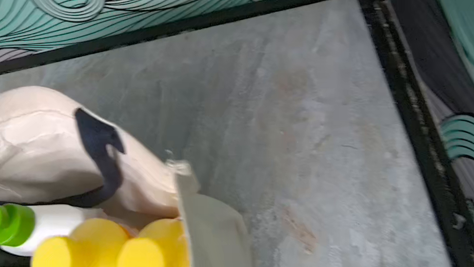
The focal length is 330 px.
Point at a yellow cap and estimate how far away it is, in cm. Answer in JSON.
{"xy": [155, 255], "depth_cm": 18.2}
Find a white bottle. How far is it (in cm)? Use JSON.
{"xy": [15, 227], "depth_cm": 24.4}
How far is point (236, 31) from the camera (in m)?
0.528
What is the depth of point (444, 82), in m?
0.410
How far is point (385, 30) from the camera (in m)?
0.481
